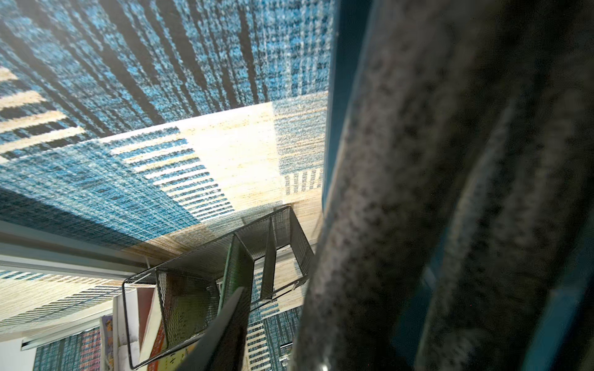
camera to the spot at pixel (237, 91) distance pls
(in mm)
169 millimeters
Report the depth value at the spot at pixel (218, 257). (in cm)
46.1 centimeters
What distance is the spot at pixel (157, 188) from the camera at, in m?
0.246 meters
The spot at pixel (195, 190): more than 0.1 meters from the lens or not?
Yes
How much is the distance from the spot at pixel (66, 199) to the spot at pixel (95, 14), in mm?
192 millimeters
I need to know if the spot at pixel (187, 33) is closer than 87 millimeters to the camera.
No
